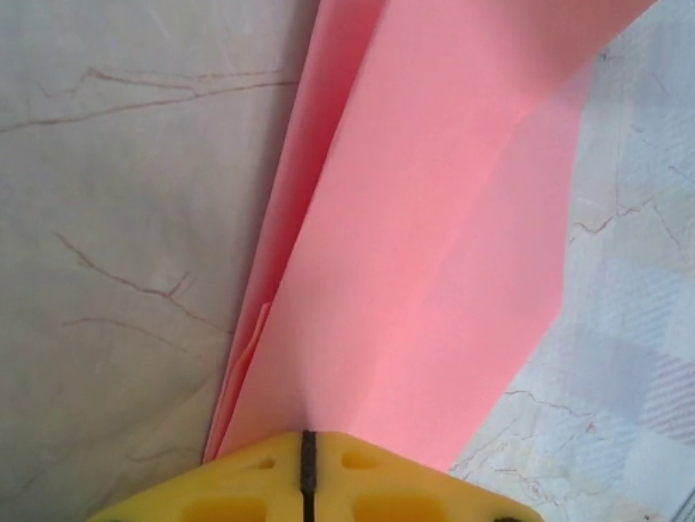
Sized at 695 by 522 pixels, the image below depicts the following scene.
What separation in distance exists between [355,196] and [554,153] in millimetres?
73

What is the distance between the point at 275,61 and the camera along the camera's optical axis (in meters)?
0.070

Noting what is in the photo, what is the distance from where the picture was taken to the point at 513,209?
0.412ft

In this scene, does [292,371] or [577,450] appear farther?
[577,450]

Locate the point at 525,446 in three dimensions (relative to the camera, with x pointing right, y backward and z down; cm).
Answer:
(5.5, -17.7, 5.8)

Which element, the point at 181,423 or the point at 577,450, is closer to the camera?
the point at 181,423

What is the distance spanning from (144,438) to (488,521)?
0.043m

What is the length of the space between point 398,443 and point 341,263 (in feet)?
0.164

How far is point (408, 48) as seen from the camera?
80mm

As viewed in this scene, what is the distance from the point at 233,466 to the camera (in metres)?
0.075

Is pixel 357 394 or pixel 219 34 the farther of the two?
pixel 357 394

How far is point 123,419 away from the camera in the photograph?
6.7cm

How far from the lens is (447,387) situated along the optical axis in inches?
4.89

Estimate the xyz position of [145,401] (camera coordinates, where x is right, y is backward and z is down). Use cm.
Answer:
(-2.6, -6.9, 1.8)

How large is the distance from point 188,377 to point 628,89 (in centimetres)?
15.1

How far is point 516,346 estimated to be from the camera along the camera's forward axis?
0.147 m

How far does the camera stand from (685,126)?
217 mm

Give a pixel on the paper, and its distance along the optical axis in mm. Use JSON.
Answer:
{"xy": [423, 267], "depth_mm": 103}
